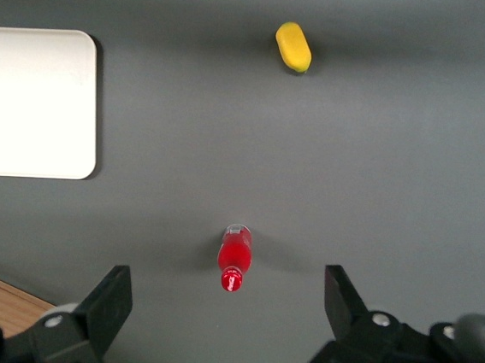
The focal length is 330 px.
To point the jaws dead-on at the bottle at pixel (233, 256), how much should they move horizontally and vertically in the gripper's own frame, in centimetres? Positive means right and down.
-0.9, 13.4
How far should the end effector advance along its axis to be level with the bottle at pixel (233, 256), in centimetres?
31.9
